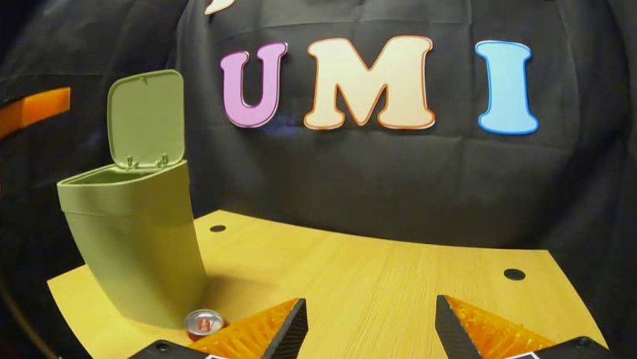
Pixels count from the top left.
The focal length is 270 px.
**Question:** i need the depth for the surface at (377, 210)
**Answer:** 0.683m or so.

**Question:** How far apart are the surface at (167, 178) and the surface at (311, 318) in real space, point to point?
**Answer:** They're about 0.309m apart.

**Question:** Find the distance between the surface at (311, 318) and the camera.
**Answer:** Around 0.364m.

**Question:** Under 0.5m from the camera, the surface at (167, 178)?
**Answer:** yes

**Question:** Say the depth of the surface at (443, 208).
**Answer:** Maybe 0.606m.

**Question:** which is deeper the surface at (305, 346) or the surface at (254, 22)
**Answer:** The surface at (254, 22) is the more distant one.

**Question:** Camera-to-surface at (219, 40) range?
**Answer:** Roughly 0.856m from the viewpoint.

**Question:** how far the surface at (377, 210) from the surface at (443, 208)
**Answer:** Around 0.167m, point to point.

